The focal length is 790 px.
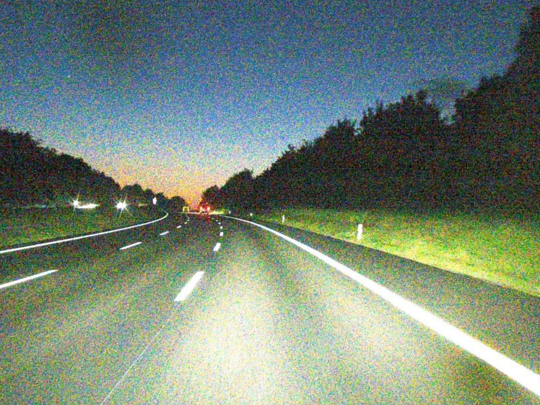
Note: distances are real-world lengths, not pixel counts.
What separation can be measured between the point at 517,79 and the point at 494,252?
26.8ft

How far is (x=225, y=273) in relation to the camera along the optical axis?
19505 millimetres

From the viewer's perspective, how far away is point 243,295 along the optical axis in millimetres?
14707

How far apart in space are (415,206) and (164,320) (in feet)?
107

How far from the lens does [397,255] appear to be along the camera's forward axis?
93.9ft

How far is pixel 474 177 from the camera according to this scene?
32.1 meters

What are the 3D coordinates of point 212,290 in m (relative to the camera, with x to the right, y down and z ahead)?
(-1.14, 1.65, 15.70)

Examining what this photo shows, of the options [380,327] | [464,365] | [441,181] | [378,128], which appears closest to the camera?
[464,365]

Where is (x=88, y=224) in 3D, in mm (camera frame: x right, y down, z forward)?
(-12560, 1452, 54870)

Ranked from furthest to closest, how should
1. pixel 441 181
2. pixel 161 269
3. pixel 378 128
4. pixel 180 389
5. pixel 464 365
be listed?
pixel 378 128
pixel 441 181
pixel 161 269
pixel 464 365
pixel 180 389

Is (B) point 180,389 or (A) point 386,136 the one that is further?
(A) point 386,136

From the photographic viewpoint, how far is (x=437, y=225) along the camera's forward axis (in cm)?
3483

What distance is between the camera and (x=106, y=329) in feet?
34.2

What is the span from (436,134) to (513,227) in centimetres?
2444

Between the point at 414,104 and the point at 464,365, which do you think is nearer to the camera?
the point at 464,365

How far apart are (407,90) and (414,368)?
57.9 m

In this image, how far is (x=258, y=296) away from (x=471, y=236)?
16622 millimetres

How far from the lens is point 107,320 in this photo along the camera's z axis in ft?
37.2

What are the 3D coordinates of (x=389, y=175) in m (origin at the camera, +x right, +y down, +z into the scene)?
(8.08, -1.74, 53.61)

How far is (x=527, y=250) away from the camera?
23.6 m

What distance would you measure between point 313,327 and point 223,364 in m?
2.89

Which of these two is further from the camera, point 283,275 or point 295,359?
point 283,275

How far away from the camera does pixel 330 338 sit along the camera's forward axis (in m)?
9.69
